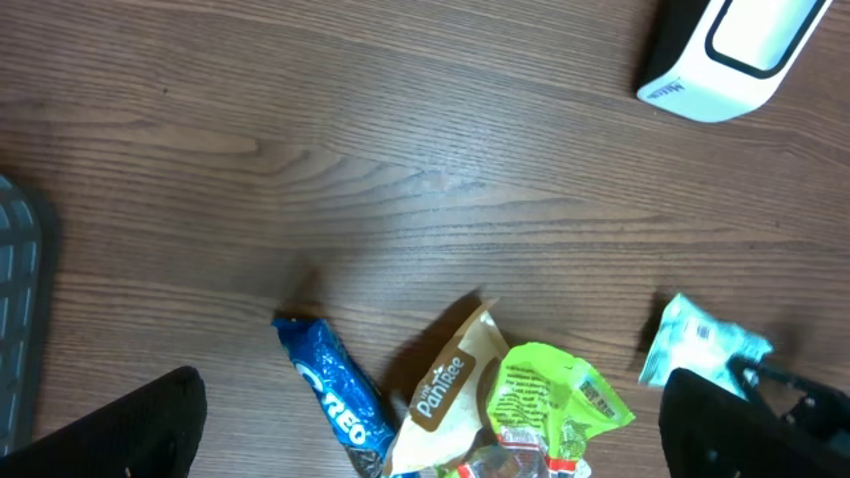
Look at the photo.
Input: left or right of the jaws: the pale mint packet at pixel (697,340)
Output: right
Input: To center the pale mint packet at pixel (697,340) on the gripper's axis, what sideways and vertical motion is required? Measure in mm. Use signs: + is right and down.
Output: [255, 189]
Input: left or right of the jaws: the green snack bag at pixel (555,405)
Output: right
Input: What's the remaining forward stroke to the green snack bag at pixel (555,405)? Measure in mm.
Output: 156
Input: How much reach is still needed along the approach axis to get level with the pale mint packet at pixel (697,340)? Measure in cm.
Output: 24.9
